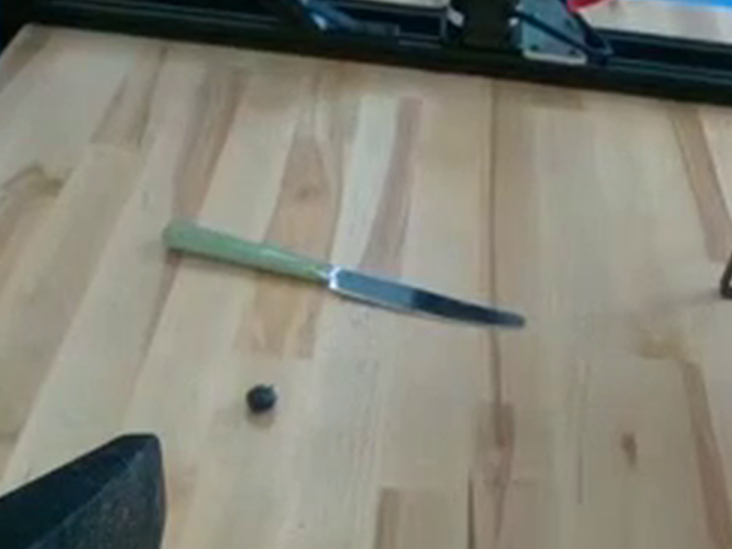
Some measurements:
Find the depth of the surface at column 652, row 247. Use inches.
Maybe 24.7 inches.

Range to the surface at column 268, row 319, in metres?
0.553 metres or so.

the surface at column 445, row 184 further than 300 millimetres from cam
Yes

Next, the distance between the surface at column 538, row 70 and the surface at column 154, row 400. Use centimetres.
About 42.9 centimetres, straight-line.

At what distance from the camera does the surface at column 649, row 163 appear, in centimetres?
70.1 centimetres or so.

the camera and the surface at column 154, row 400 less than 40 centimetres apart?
No

